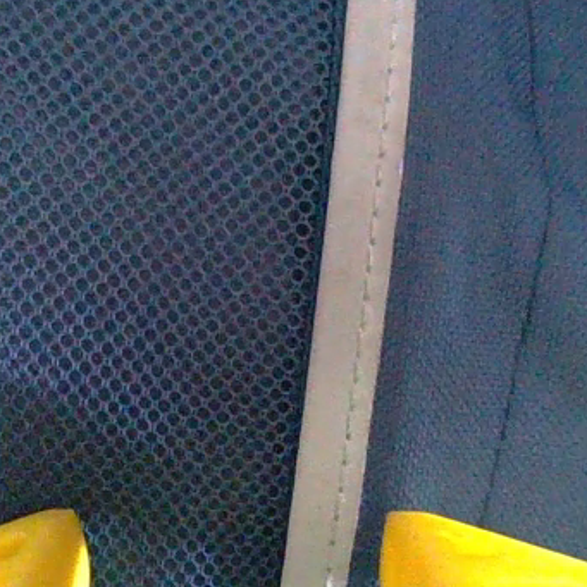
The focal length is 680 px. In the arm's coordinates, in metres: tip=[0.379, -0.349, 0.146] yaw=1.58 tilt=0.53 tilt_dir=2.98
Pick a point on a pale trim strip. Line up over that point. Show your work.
Pale trim strip: pixel (365, 264)
Going straight down, the gripper lands at: (222, 515)
Gap right in the image ≈ 0.022 m
Gap up in the image ≈ 0.040 m
Image right, in the arm's axes = (cos(yaw), sin(yaw)) = (cos(1.58), sin(1.58)) = (-0.009, 1.000)
Image up, in the arm's axes = (-sin(yaw), cos(yaw)) = (-1.000, -0.009)
Move = gap right · image right + gap up · image up = 0.022 · (-0.009, 1.000) + 0.040 · (-1.000, -0.009) = (-0.040, 0.022) m
Goal = tip + move = (0.379, -0.349) + (-0.040, 0.022) = (0.339, -0.327) m
Length of the move = √((-0.040)² + 0.022²) = 0.046 m
Lined up before moving (within 0.02 m)? 0.046 ≥ 0.02, so no
